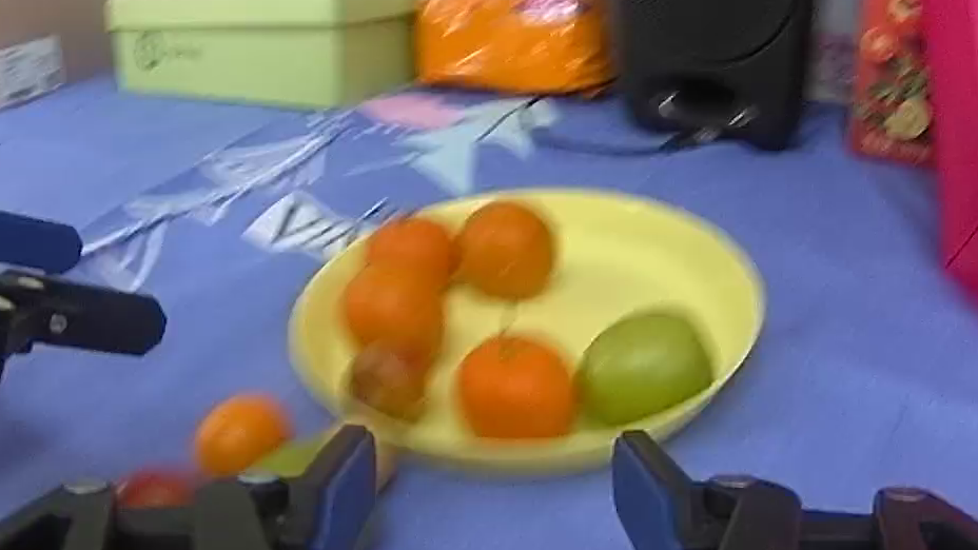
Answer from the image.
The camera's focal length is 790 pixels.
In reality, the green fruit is 1.8 inches wide.
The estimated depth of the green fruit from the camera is 10.2 inches.
